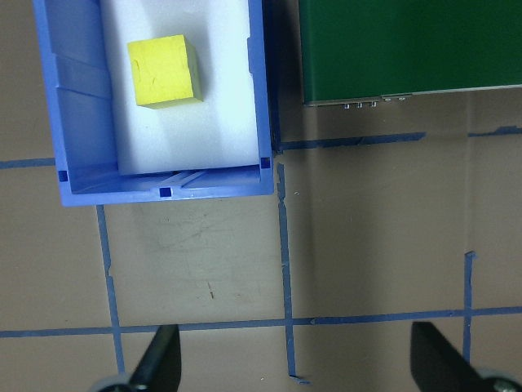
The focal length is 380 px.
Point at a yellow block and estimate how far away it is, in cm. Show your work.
Pixel: (165, 77)
Edge pixels: (159, 38), (170, 103)
Span in pixels = sqrt((170 - 159)**2 + (103 - 38)**2) = 66 px
Real span ~ 6.4 cm
Distance = focal length * real span / span in pixels = 380 * 6.4 / 66 = 36.8 cm
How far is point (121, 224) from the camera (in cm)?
50.5
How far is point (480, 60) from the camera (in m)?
0.384
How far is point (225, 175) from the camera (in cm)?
42.5
